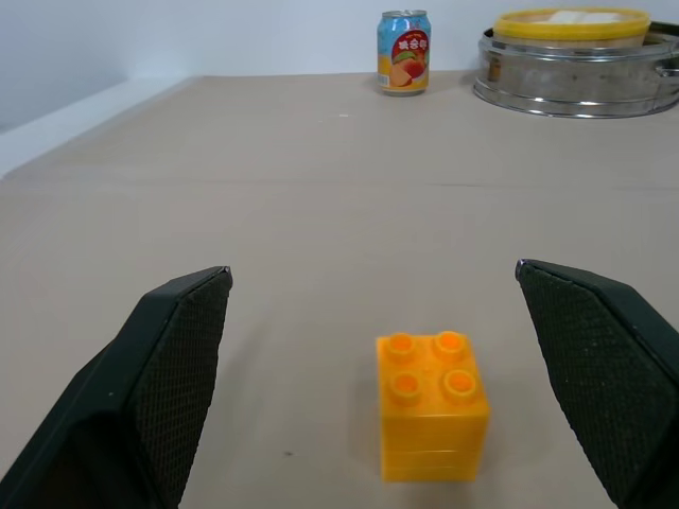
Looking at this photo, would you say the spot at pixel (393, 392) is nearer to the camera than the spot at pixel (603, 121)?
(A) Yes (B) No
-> (A)
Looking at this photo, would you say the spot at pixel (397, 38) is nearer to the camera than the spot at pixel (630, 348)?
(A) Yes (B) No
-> (B)
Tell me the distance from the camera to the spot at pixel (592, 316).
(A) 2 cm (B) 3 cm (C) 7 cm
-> (C)
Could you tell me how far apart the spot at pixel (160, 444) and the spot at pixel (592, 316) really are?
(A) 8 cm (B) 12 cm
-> (A)
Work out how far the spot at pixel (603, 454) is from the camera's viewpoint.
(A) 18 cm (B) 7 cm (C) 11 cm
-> (B)
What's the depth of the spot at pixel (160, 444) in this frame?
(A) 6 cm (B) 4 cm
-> (A)
